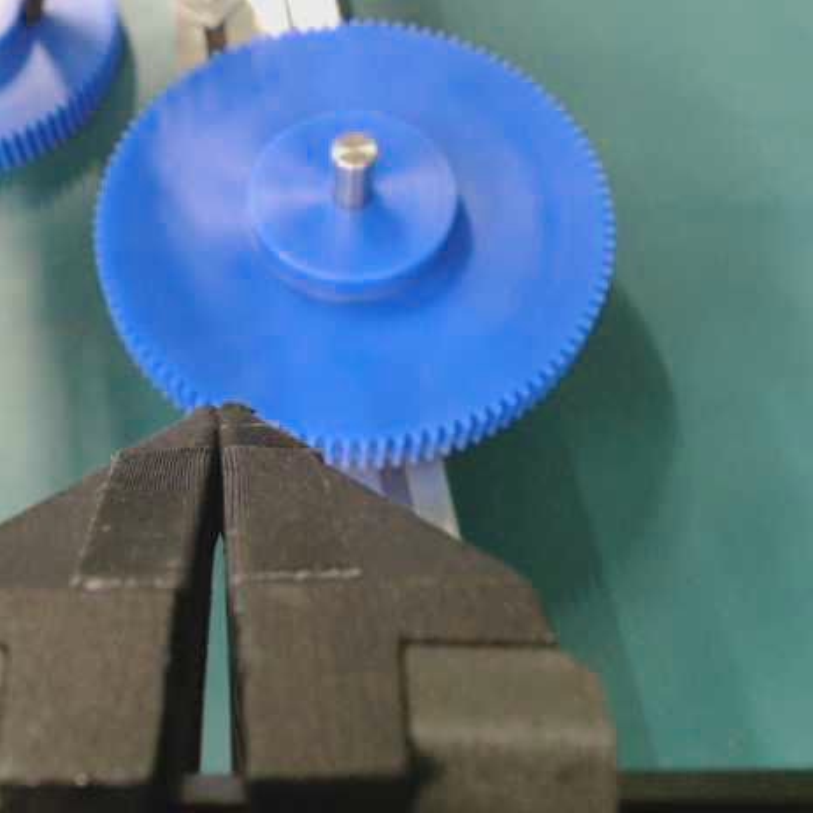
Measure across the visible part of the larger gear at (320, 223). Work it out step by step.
Real span ≈ 14.9 cm
Edge pixels: (117, 151), (592, 320)
Apparent span = √((592 - 117)² + (320 - 151)²) = 504 px
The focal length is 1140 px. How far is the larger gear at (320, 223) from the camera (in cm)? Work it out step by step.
Distance = focal length × real span / apparent span = 1140 × 14.9 / 504 = 33.7 cm
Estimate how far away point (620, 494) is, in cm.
35.0
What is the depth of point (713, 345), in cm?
37.1
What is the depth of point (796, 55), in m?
0.420
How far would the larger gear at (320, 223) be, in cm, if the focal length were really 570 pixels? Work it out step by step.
Distance = focal length × real span / apparent span = 570 × 14.9 / 504 = 16.9 cm
